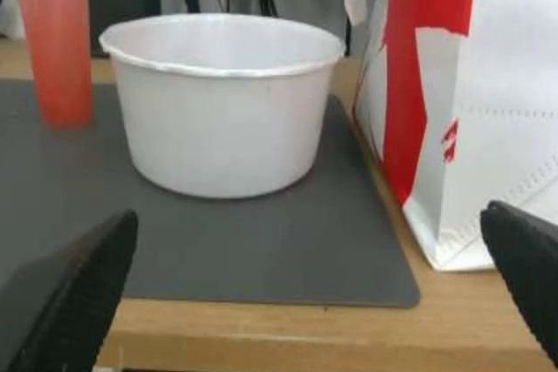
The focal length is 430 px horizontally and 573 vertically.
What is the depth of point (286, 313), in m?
0.262
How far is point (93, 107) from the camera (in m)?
0.548
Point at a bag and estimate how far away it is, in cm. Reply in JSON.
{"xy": [553, 58], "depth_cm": 26.2}
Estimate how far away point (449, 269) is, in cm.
30.2
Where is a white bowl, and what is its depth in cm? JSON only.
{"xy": [223, 104], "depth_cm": 32.7}
